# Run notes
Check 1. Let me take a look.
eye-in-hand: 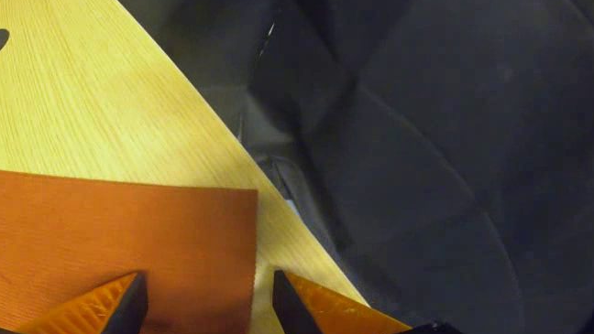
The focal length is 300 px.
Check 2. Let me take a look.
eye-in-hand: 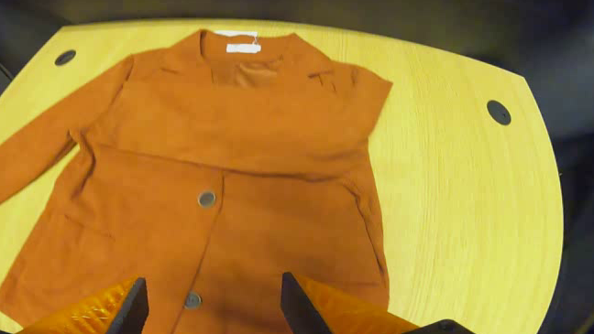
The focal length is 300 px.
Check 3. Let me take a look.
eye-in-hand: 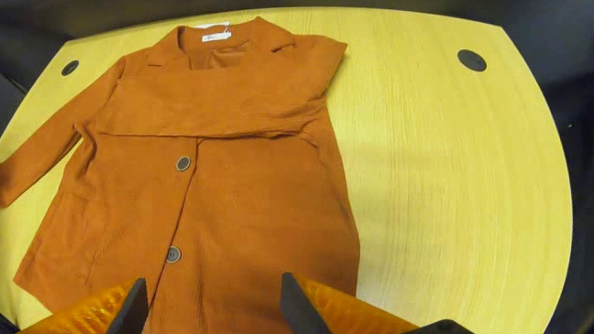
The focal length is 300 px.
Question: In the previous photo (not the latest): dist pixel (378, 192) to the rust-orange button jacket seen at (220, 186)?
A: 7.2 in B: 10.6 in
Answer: A

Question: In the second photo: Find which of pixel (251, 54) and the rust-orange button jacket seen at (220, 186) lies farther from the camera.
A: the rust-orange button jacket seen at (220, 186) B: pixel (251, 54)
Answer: B

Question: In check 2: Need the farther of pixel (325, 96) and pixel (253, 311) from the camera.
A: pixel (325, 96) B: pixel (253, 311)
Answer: A

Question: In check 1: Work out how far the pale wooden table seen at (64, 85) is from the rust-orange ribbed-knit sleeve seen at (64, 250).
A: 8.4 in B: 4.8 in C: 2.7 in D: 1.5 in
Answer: B

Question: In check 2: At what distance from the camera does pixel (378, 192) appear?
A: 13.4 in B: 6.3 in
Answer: A

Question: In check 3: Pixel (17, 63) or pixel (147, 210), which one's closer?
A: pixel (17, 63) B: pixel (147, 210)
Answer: B

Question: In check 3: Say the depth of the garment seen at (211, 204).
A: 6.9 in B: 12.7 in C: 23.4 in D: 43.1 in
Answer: B

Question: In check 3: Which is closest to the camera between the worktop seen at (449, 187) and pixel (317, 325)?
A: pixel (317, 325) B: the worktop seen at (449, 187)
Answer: A

